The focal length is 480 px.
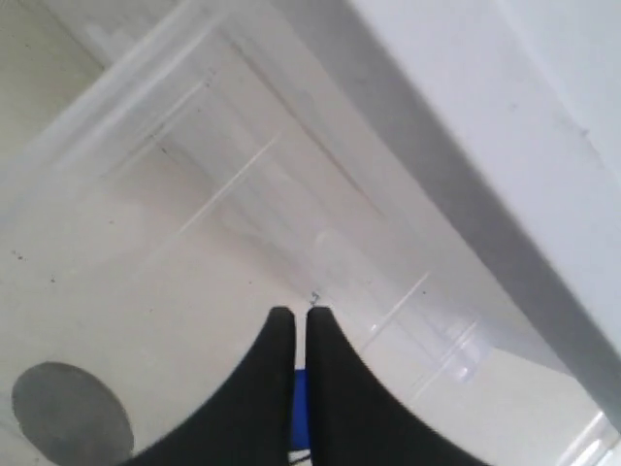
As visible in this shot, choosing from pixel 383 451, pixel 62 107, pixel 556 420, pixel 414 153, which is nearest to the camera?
pixel 383 451

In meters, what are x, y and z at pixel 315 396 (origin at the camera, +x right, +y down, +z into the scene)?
(0.001, 0.033, 0.086)

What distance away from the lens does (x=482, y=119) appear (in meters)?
0.07

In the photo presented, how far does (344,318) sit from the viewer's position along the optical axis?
1.039ft

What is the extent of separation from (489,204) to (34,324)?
10.02 inches

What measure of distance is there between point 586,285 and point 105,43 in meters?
0.26

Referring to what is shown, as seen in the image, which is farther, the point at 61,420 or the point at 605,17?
the point at 61,420

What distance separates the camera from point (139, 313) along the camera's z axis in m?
0.27

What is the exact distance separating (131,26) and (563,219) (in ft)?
0.81

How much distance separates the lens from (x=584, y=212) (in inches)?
3.24

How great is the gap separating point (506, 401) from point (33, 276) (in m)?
0.33

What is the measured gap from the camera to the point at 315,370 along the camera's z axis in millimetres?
89

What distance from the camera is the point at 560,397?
15.11 inches

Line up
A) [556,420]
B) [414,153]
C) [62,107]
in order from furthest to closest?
[556,420] → [62,107] → [414,153]

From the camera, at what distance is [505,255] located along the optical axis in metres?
0.09

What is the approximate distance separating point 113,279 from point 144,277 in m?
0.02

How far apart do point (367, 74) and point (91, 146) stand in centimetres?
22.8

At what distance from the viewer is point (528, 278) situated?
89mm

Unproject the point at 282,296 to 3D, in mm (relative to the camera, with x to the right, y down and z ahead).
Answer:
(-17, 53, 302)

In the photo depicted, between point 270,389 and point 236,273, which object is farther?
point 236,273

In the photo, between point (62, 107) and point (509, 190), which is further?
point (62, 107)

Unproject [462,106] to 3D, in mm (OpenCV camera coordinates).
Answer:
(23, -16, 73)

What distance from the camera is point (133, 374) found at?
272 mm
